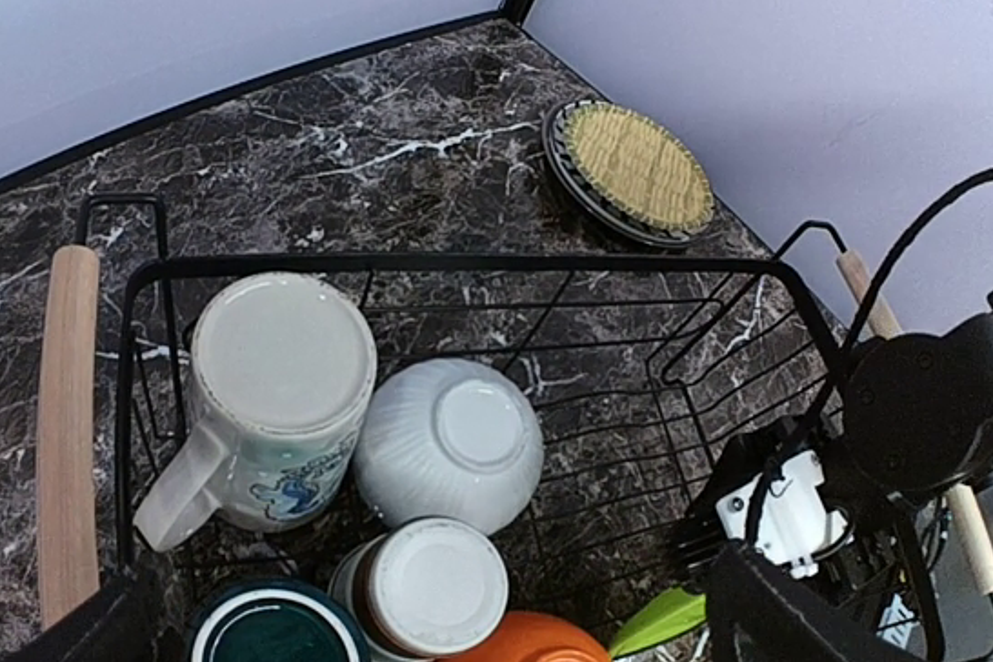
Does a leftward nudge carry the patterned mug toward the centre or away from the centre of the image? Away from the centre.
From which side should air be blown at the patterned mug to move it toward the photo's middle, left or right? Left.
